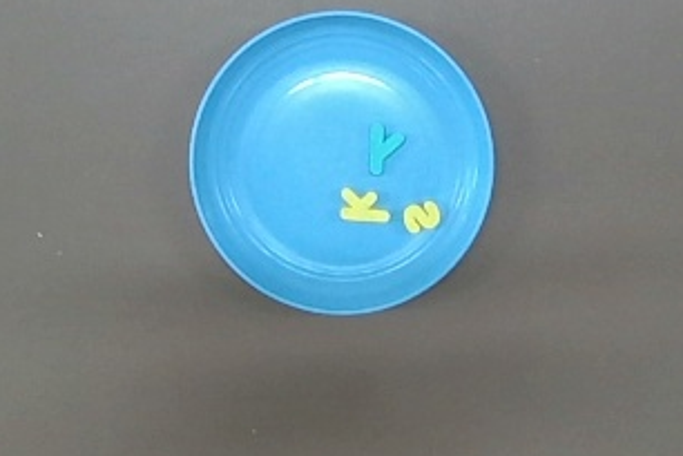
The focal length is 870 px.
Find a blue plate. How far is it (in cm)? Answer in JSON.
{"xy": [304, 141], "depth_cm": 57.5}
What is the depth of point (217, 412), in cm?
61.4
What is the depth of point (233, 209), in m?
0.576
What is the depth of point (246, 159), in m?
0.574
